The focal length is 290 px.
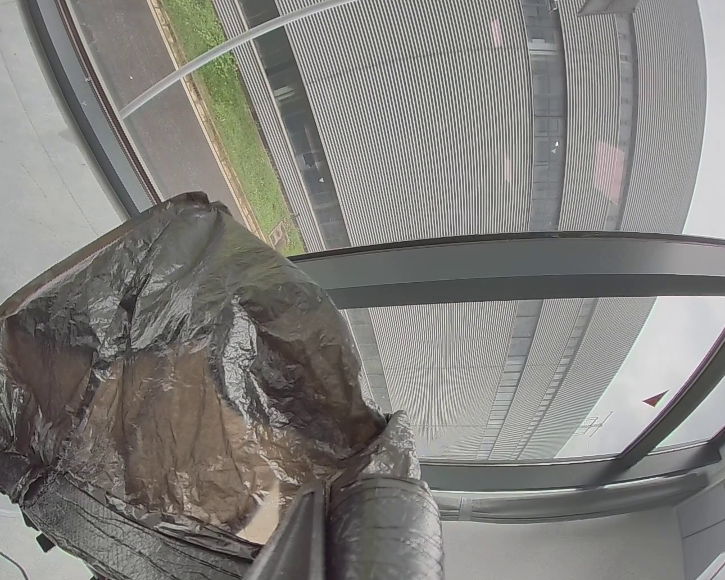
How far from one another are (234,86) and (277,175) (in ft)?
0.755

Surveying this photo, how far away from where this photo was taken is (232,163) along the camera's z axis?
2.171 ft

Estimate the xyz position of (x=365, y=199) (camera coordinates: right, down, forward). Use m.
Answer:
(0.010, -0.218, 0.698)

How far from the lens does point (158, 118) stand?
0.593 metres

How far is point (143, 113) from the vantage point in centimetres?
58.3

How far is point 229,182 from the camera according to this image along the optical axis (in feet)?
2.272

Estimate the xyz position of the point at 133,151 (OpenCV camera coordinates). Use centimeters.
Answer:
(-62.2, -41.8, 64.0)

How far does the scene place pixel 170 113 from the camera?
1.918ft

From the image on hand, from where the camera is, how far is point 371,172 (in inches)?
25.92

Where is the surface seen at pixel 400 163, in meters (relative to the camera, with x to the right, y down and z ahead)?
(0.088, -0.284, 0.640)

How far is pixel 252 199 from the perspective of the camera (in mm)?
717

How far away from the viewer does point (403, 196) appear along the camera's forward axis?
684 mm

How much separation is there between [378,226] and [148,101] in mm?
682

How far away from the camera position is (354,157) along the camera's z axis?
639 mm
